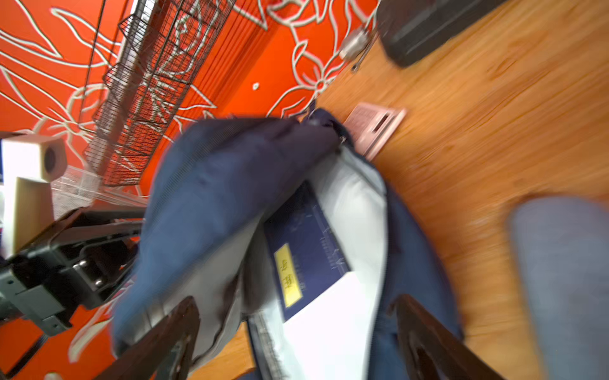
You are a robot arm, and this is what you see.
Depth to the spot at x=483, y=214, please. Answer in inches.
8.9in
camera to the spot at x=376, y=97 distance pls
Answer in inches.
16.1in
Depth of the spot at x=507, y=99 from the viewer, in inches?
9.8in
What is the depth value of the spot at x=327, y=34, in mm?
503mm
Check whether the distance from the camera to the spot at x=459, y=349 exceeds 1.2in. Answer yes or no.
yes
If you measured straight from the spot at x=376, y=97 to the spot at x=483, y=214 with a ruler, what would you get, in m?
0.264m
